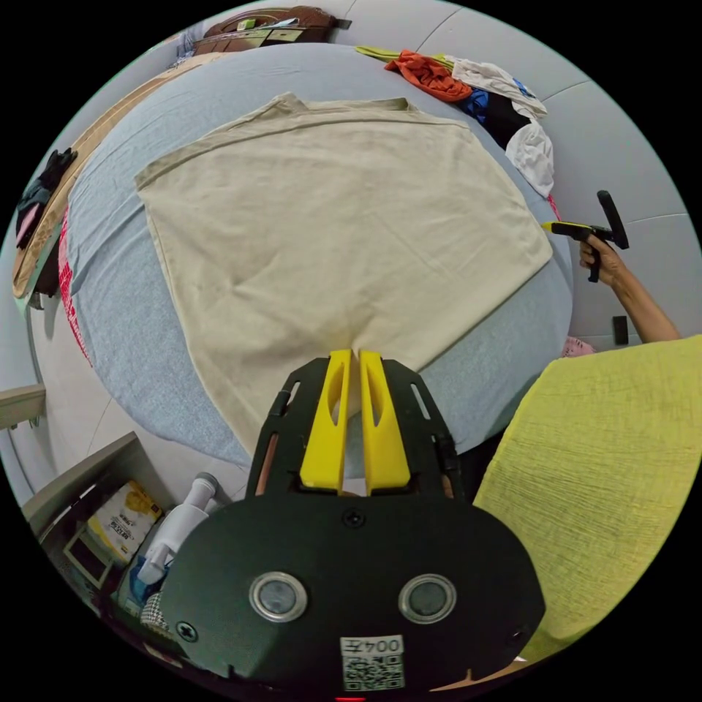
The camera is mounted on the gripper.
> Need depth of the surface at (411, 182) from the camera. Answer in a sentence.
Measured from the camera, the surface at (411, 182) is 7.5 inches away.
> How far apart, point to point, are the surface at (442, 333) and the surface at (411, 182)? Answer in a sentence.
The distance separating the surface at (442, 333) and the surface at (411, 182) is roughly 7.4 inches.
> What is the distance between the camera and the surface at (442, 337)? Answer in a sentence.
Measured from the camera, the surface at (442, 337) is 8.0 inches away.
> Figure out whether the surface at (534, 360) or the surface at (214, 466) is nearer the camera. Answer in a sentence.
Looking at the surface at (214, 466) and the surface at (534, 360), what sits nearer the lens is the surface at (534, 360).
